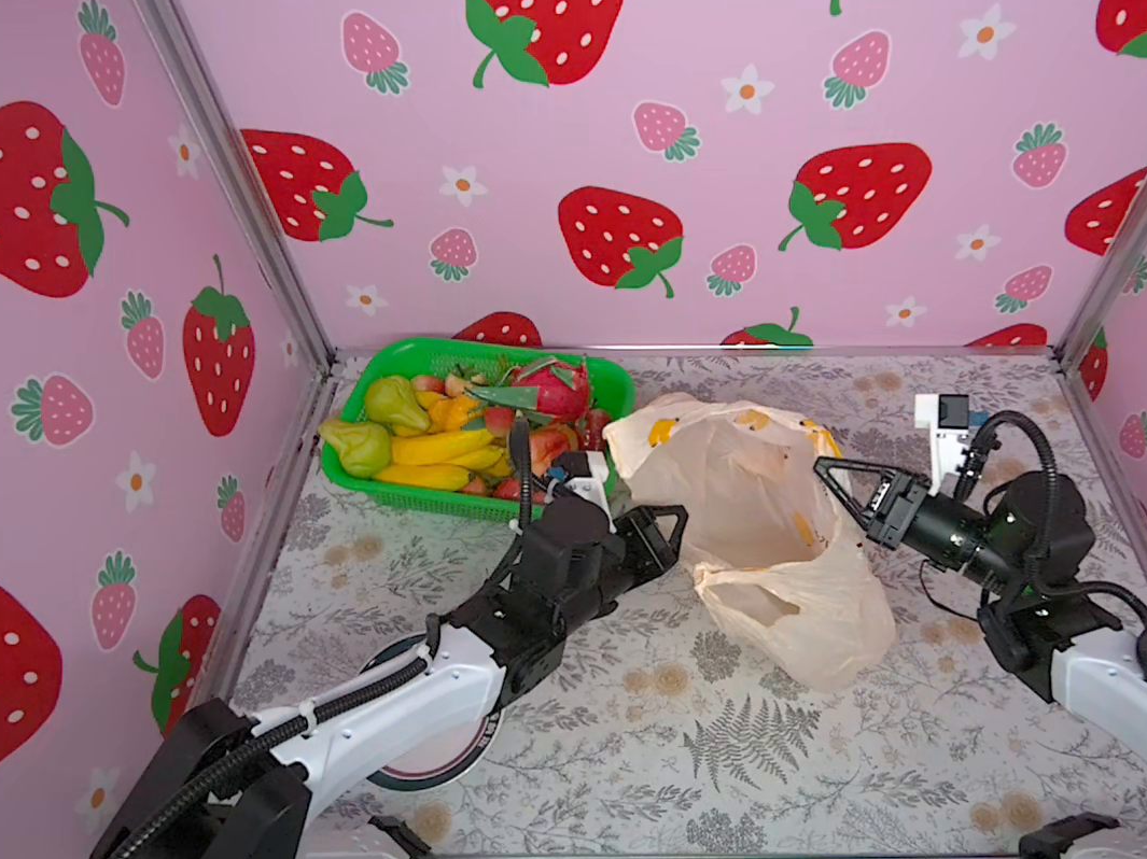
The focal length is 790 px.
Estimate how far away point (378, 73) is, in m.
0.938
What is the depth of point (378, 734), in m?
0.504
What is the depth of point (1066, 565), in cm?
61.3
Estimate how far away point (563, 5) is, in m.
0.884
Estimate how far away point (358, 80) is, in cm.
93.6
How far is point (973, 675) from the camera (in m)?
0.908
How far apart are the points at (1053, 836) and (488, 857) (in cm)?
53.0
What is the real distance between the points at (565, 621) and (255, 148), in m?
0.761
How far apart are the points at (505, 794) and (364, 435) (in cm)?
45.9
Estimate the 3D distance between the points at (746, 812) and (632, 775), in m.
0.125
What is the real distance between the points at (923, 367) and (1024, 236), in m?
0.236
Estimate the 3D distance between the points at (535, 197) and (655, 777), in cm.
74.3
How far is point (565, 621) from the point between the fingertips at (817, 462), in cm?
27.8
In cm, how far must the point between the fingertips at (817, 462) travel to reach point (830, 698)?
31.3
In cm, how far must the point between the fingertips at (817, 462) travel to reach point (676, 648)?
32.2
